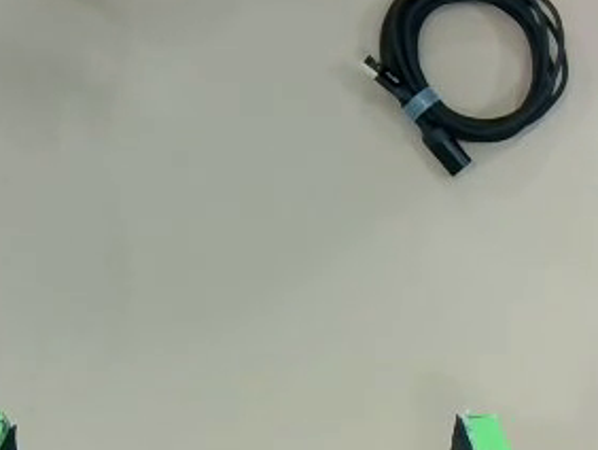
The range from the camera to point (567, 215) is 490 mm.
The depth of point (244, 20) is 486 mm.
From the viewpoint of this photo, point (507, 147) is 492 mm away.
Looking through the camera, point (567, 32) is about 511 mm away.
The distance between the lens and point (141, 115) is 469 mm.
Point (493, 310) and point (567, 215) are 83 mm apart.
